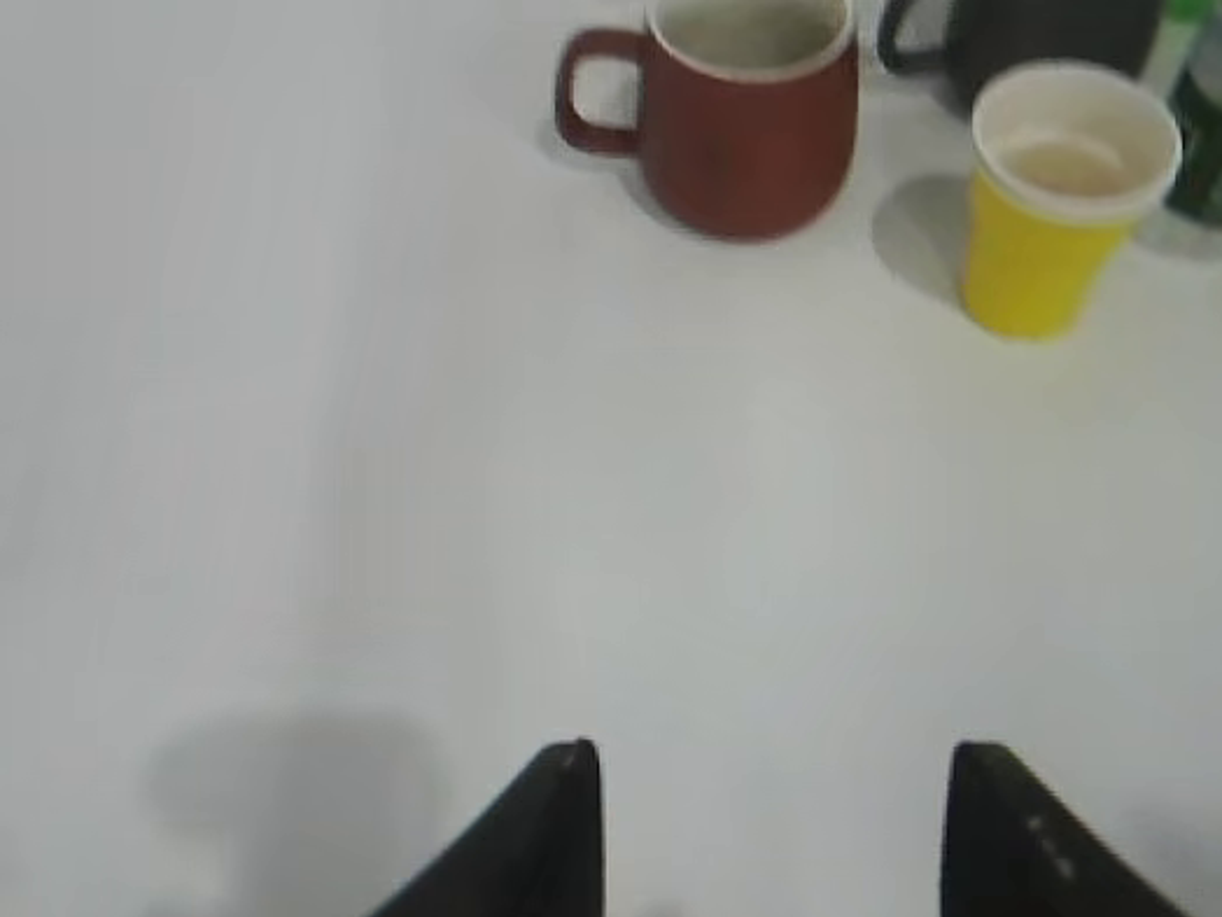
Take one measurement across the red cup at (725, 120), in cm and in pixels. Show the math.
Real span ≈ 12.2 cm
Opposite edges: (556, 120), (854, 120)
Apparent span = 854 - 556 = 298 px
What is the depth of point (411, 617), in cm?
37.5
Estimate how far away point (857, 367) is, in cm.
43.6
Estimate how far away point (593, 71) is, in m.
0.516
